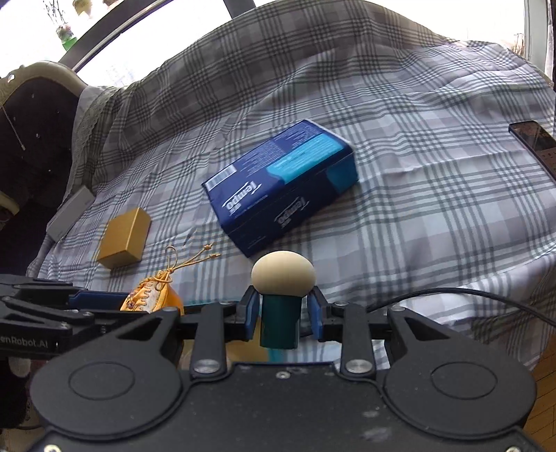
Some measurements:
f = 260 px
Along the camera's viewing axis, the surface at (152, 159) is 57.1 centimeters out.
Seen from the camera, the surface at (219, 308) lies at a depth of 9.2 centimeters.
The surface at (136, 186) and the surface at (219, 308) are 54.4 centimeters apart.
